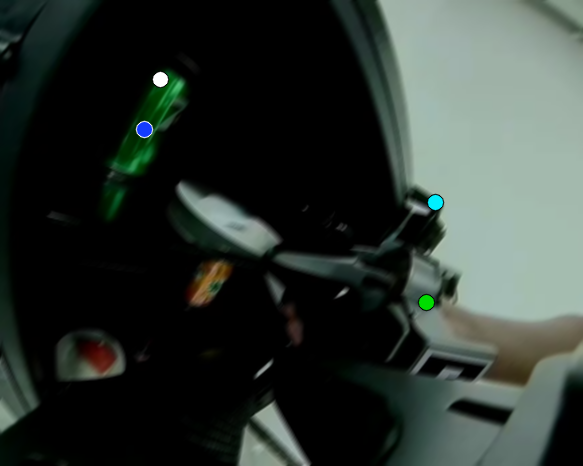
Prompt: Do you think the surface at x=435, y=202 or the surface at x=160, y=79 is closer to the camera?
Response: The surface at x=160, y=79.

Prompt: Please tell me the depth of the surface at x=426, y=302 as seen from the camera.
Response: Its depth is about 12.4 cm.

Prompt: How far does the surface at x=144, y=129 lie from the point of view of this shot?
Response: 13.1 cm.

